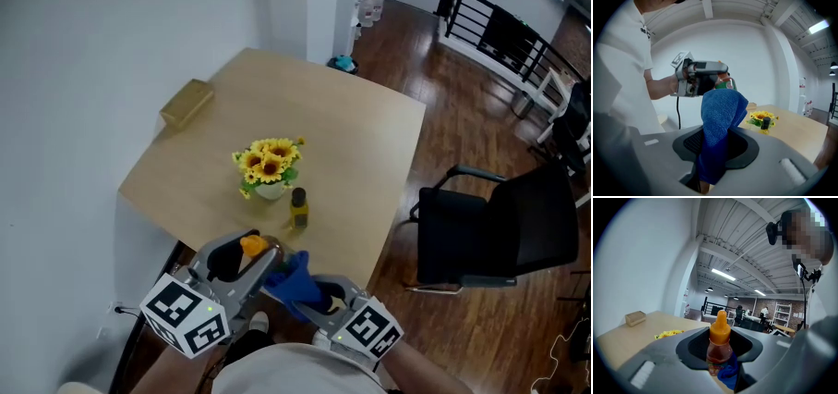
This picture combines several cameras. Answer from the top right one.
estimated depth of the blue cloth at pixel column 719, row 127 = 8 centimetres
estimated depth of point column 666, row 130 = 93 centimetres
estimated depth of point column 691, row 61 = 14 centimetres
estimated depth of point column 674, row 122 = 89 centimetres
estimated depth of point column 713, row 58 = 83 centimetres
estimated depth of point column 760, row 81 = 83 centimetres
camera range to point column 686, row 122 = 91 centimetres
